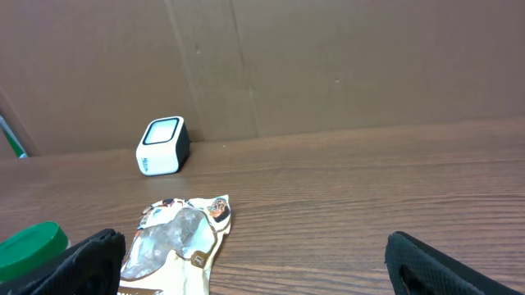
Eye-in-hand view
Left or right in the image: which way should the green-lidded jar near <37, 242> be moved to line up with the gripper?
right
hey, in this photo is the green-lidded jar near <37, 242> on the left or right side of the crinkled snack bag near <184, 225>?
left
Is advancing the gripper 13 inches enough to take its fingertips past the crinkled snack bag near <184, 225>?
yes
